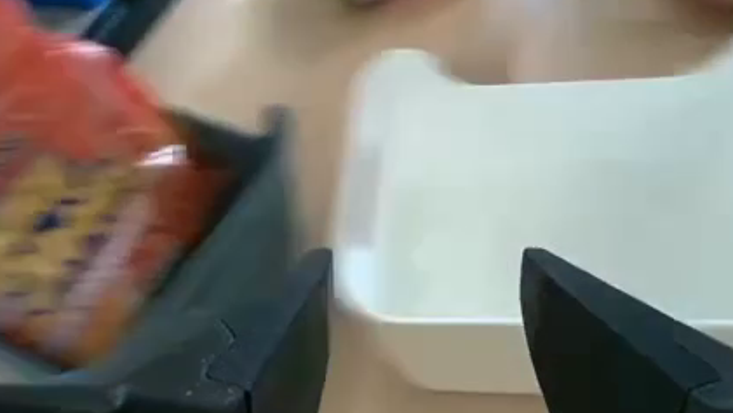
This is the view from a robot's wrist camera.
Question: Tell me the distance from the camera to pixel column 450, row 140. (in millimetres) Digits only.
Answer: 290

Question: Measure the straight-line distance from pixel column 450, row 140 to pixel column 227, row 72. (in millimetres) Digits only.
Answer: 192

Question: Tell me the depth offset from pixel column 465, row 215 to pixel column 519, row 27. (in millimetres) Digits only.
Answer: 91

Question: Report the depth value at pixel column 636, row 101. (in millimetres) Digits only.
Answer: 263

Question: Can you tell if pixel column 316, row 218 is closer to the camera than pixel column 498, row 288?
Answer: no

Question: Would pixel column 227, row 72 be more than 800 mm from the camera in this shot?
Answer: no

Question: Please determine how far apart pixel column 316, row 218 and pixel column 498, row 288 are. (in millimetres) Digits only.
Answer: 104

